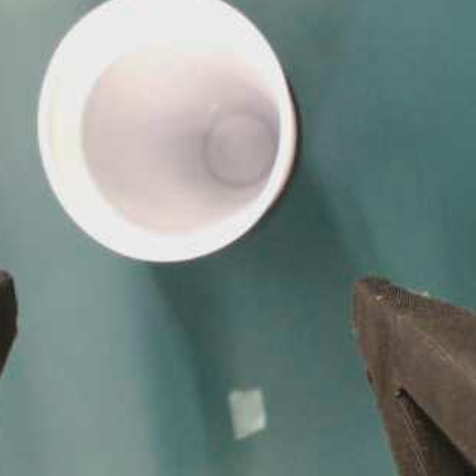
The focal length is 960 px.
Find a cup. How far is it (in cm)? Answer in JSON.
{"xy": [169, 129], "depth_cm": 32.8}
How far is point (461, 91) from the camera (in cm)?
35.4
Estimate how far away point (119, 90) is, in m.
0.294
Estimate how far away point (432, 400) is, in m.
0.091
